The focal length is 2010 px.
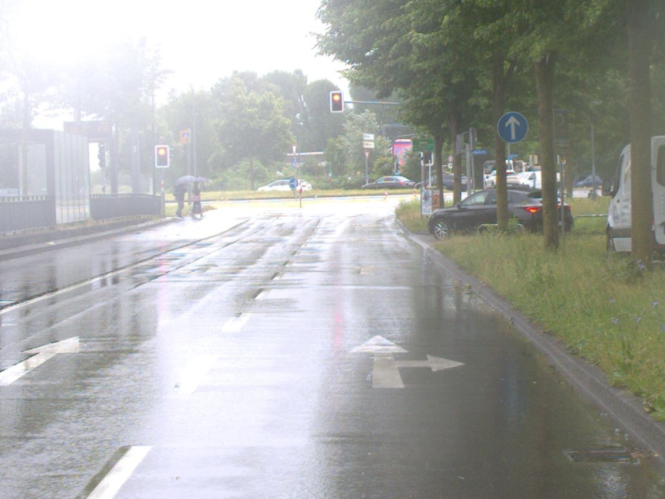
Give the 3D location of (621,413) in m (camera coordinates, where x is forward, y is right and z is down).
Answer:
(13.79, 1.99, 1.12)

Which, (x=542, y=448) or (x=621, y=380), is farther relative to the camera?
(x=542, y=448)

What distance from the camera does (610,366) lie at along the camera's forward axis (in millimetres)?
15475

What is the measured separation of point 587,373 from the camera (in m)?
16.2

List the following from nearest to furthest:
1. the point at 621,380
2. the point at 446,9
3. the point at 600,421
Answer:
1. the point at 621,380
2. the point at 600,421
3. the point at 446,9

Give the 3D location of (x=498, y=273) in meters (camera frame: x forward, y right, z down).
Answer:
(31.66, 2.62, 0.39)

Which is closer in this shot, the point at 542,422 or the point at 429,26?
the point at 429,26

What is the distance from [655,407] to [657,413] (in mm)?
673

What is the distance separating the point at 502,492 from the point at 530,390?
1.99 meters

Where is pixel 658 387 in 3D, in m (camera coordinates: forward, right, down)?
(12.93, 2.11, 0.88)

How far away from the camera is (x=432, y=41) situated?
119ft

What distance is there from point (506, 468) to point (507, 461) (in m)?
0.13

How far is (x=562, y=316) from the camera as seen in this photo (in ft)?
68.1

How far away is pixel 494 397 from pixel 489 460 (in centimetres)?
118

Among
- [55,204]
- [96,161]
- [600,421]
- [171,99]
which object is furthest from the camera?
[171,99]

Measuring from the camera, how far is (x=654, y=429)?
484 inches

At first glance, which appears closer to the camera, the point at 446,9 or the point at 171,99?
the point at 446,9

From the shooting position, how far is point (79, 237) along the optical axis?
5421 cm

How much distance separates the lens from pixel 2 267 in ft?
130

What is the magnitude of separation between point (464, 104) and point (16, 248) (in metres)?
20.2

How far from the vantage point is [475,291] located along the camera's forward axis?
31517 mm

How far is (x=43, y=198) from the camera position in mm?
52785

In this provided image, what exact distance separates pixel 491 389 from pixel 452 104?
78.8 ft
